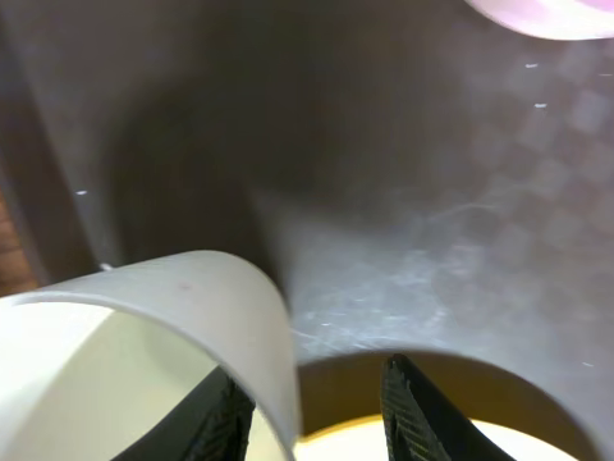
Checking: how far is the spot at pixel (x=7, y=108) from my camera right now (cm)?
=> 14.7 centimetres
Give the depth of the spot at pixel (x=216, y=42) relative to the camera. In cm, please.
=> 14.1 centimetres
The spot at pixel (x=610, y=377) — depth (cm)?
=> 15.0 centimetres
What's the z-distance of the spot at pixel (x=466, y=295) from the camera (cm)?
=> 14.9 centimetres
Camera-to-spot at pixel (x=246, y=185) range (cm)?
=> 14.7 centimetres
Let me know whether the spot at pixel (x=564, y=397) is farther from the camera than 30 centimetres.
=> no
